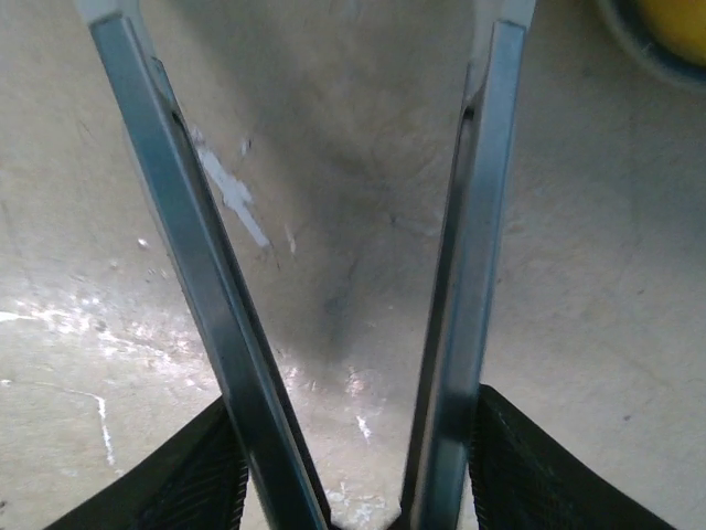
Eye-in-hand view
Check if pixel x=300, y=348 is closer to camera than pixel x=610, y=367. Yes
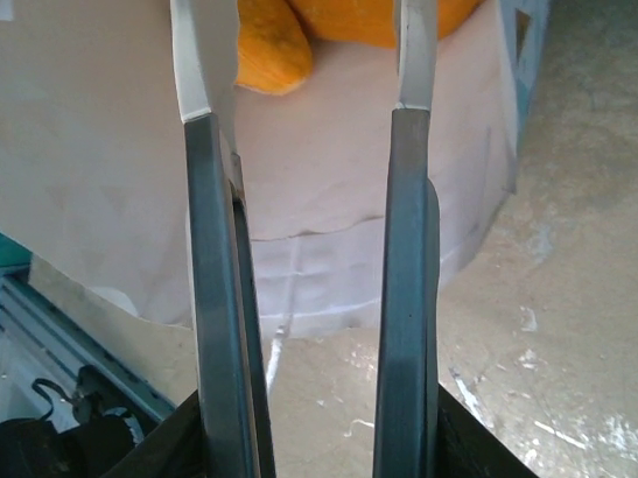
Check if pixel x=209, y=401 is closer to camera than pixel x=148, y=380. Yes
